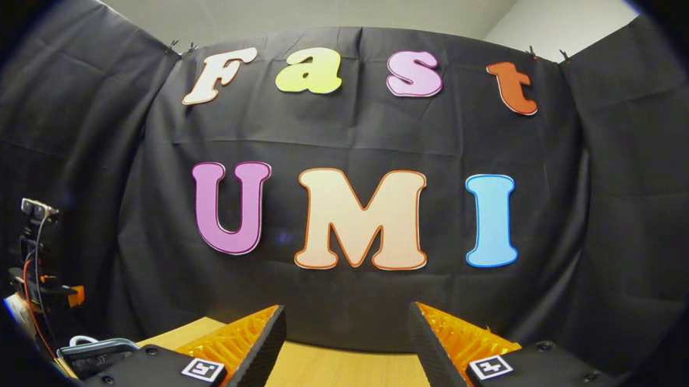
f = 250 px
How far is the spot at pixel 472,82 from where the picture was taken?
[A] 75 cm [B] 19 cm [C] 38 cm

[A] 75 cm

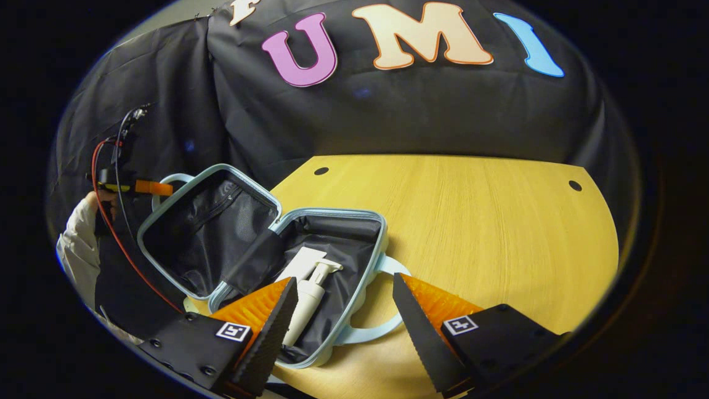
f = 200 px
How far is the white pump bottle at 308,298 from where the picture was taken?
[A] 51 cm [B] 27 cm [C] 100 cm [D] 14 cm

[B] 27 cm

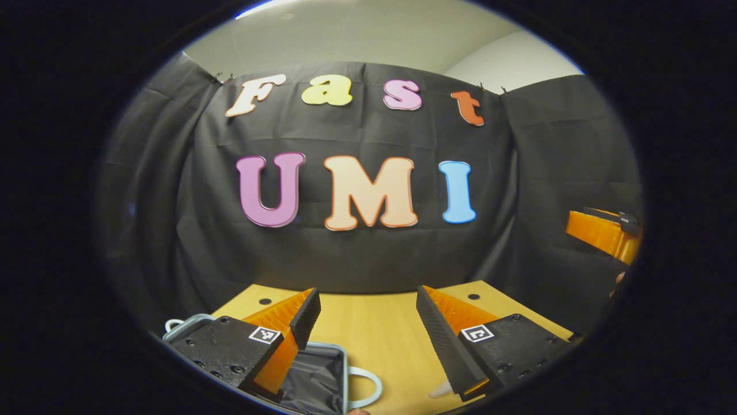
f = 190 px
How far is the spot at pixel 329,261 from where the picture was taken?
[A] 36 cm [B] 64 cm [C] 199 cm [D] 113 cm

[B] 64 cm

